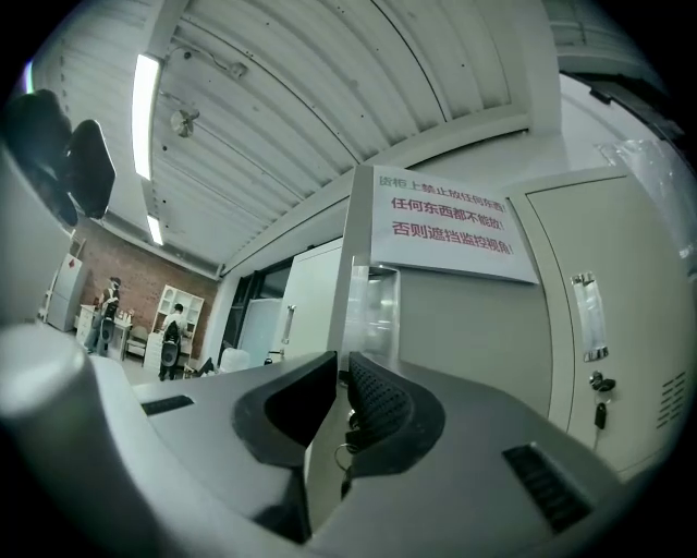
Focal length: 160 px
distant one of point column 196, row 313, point column 281, row 295 = Point column 196, row 313.
point column 328, row 166 z distance from camera = 4.1 feet.
depth of point column 478, row 157 = 2.2 feet.
point column 196, row 313–point column 281, row 295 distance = 10.2 feet.
farther one between point column 240, row 251 and point column 274, row 293 = Point column 240, row 251.
distance from point column 240, row 251 to point column 367, row 141 = 9.9 feet.
direct distance point column 478, row 157–point column 274, row 293 = 8.7 feet.
